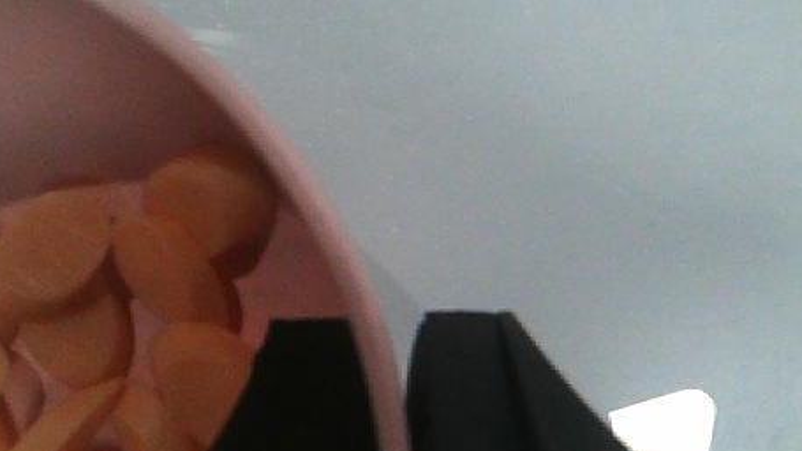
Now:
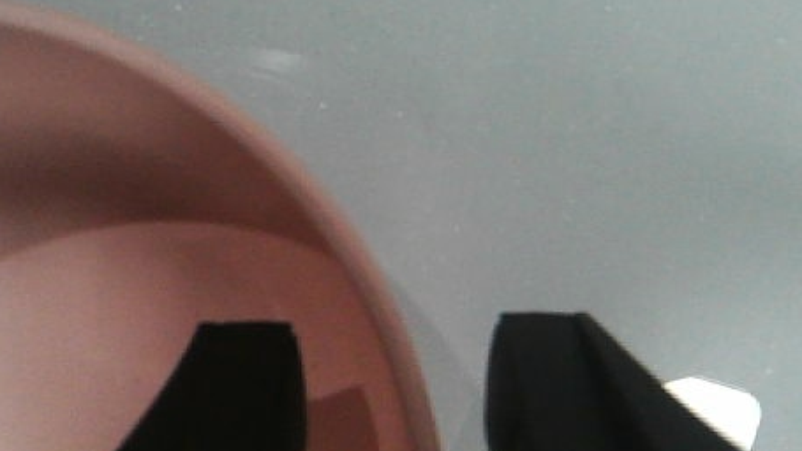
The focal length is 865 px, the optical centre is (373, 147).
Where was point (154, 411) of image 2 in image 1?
on the gripper
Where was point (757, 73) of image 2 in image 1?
[525, 4]
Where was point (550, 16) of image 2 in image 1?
out of view
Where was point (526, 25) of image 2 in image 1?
out of view
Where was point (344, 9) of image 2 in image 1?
out of view
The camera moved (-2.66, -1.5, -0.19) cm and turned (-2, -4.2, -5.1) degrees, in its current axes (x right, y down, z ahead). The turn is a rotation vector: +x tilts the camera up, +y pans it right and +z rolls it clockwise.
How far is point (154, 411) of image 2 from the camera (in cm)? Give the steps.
Same point in image 1: it moves with the camera, so can't triangulate
Depth ≈ 9.2 cm
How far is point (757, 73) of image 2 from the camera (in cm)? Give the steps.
Same point in image 1: (525, 4)
Lens distortion: small
Corrected for the turn = (525, 4) rotated by (2, 4.2, 5.1) degrees = (606, -12)
Parallax in x = 606 - 757 = -151 px
Pixels from centre = 606 - 373 = 233 px
Depth = (focal length · move right - pixels from centre · move ahead) / parallax = (865 · (-2.66) - 233 · (-0.19)) / (-151) = (-2300.9 - (-44.27)) / (-151) = -2256.63 / (-151) = 14.9 cm
